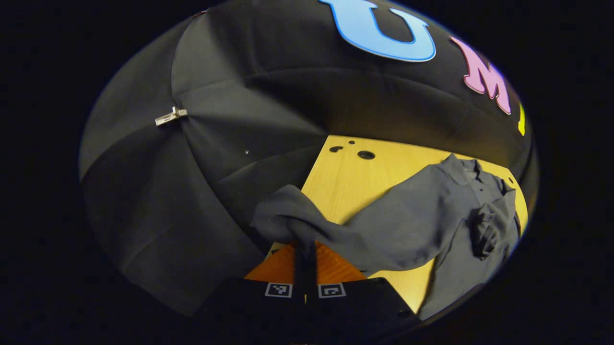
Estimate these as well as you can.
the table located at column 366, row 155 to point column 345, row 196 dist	203 mm.
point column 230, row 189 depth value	467 mm.
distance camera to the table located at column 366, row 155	433 mm.
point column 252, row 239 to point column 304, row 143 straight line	472 mm.
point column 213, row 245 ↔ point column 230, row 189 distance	236 mm.
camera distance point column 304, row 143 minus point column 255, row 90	138 mm.
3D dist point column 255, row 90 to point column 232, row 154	248 mm.
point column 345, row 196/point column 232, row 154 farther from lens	Point column 232, row 154.
